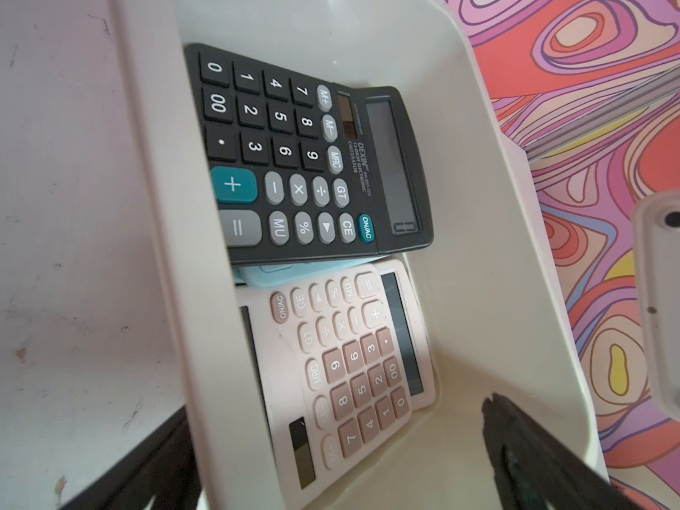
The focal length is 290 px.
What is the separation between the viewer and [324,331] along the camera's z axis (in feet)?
0.67

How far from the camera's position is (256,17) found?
153 mm

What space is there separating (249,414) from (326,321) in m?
0.14

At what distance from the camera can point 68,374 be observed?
0.492 feet

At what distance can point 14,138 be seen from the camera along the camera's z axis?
0.521 ft

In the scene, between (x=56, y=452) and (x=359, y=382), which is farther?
(x=359, y=382)

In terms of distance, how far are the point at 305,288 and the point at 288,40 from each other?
0.480ft

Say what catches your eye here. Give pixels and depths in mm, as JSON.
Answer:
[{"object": "pink calculator", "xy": [331, 374], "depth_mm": 200}]

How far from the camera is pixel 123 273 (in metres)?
0.17

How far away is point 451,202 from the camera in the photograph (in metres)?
0.23

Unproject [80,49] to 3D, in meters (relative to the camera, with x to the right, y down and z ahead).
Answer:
(-0.168, -0.124, 0.187)

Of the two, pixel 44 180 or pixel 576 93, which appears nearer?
pixel 44 180

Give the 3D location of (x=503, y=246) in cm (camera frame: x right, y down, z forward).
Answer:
(12.0, -0.6, 20.6)

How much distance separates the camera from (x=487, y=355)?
0.734 feet

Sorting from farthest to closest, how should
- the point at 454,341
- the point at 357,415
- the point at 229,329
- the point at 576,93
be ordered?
1. the point at 576,93
2. the point at 454,341
3. the point at 357,415
4. the point at 229,329

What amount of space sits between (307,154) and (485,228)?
141 mm

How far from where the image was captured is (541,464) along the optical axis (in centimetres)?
6.8

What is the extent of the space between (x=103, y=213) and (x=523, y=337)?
0.29 meters
